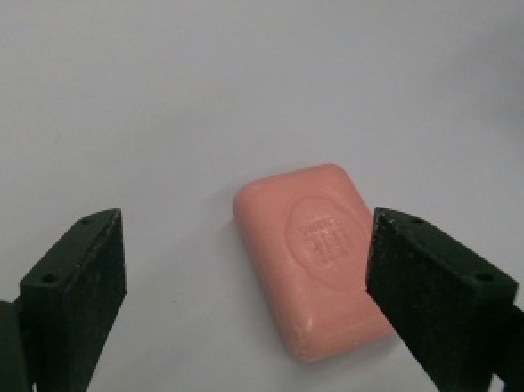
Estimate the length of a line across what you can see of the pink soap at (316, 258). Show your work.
Physical size: about 7.5 cm
Endpoints: (288, 173), (347, 349)
Size in pixels = sqrt((347 - 288)^2 + (349 - 173)^2) = 186 px
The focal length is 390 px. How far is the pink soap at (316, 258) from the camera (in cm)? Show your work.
Distance from the camera = focal length * physical size / size in pixels = 390 * 7.5 / 186 = 15.7 cm
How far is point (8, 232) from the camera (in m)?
0.185
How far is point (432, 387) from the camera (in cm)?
15.4
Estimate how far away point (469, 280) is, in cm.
6.8
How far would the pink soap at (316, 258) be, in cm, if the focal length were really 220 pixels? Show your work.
Distance from the camera = focal length * physical size / size in pixels = 220 * 7.5 / 186 = 8.9 cm
